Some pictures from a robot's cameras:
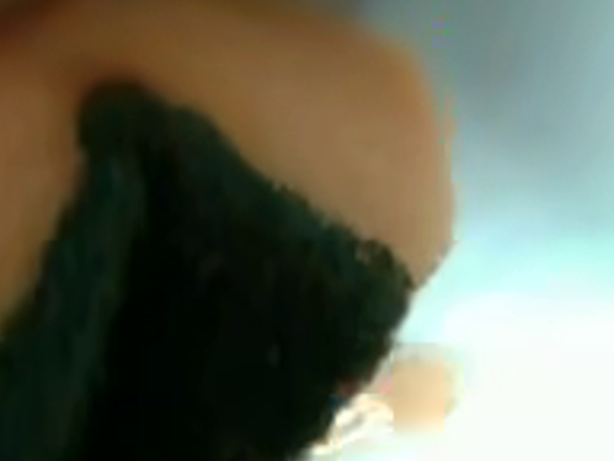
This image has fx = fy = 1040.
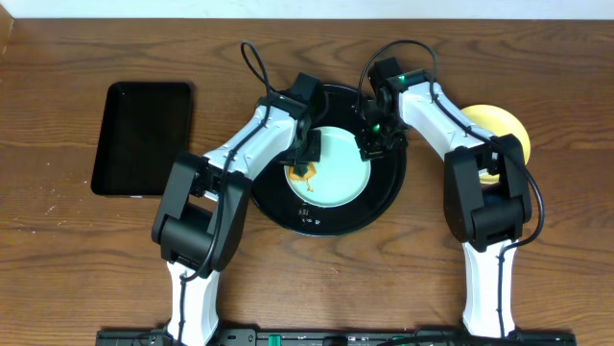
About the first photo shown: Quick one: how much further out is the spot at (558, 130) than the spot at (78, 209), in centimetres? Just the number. 2.8
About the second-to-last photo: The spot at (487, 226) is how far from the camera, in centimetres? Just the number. 10.8
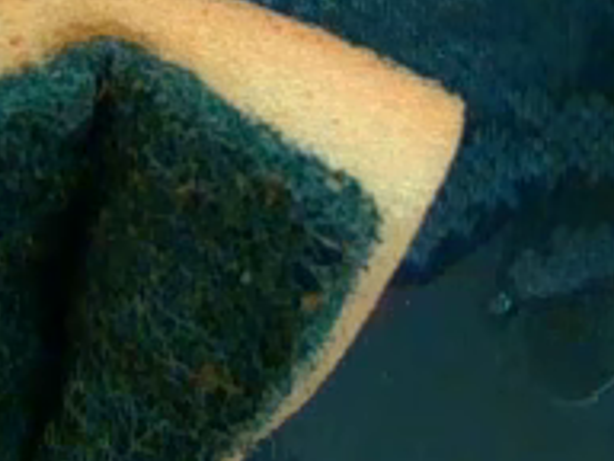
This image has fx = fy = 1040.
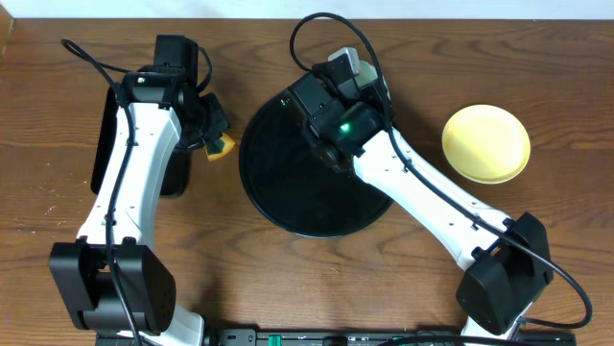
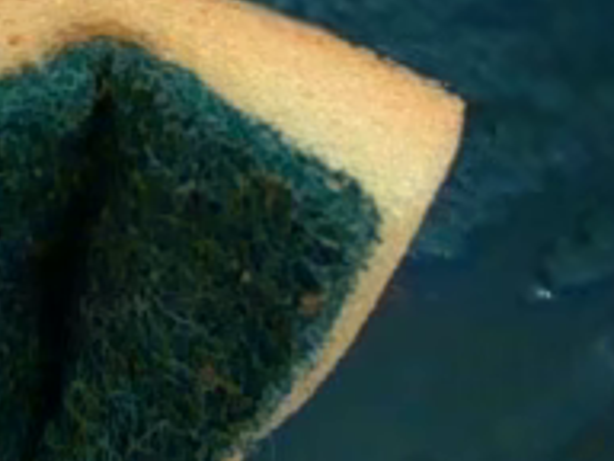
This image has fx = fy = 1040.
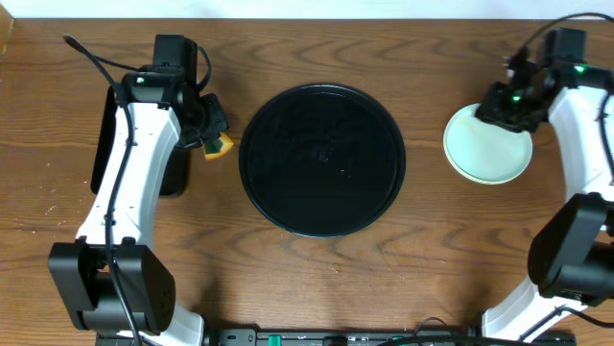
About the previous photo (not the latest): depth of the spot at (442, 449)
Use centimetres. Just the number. 30.6
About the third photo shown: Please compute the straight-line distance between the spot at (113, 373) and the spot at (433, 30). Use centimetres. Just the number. 20.1
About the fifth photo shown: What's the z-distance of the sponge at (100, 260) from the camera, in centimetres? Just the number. 7.9
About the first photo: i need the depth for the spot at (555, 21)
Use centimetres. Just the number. 10.1
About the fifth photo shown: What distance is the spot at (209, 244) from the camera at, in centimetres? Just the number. 7.8
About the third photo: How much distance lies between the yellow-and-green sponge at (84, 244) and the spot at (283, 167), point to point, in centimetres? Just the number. 1.6
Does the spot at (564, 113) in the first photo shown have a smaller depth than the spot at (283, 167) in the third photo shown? no
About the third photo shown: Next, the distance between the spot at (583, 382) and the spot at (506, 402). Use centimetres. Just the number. 2.3
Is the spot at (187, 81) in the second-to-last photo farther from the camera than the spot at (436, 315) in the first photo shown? no
